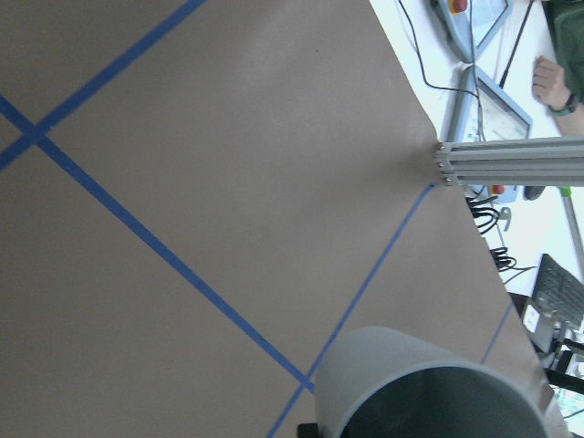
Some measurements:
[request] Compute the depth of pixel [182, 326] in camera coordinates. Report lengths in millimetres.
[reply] ~408 mm.
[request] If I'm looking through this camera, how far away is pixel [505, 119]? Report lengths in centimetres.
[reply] ~89.4 cm.
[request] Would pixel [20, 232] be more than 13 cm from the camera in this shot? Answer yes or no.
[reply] Yes.
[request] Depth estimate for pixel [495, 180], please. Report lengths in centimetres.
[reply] ~61.4 cm.
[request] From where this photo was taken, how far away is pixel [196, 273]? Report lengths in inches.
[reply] ~16.2 in.
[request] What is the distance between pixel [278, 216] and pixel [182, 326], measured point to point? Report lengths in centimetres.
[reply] ~15.1 cm.
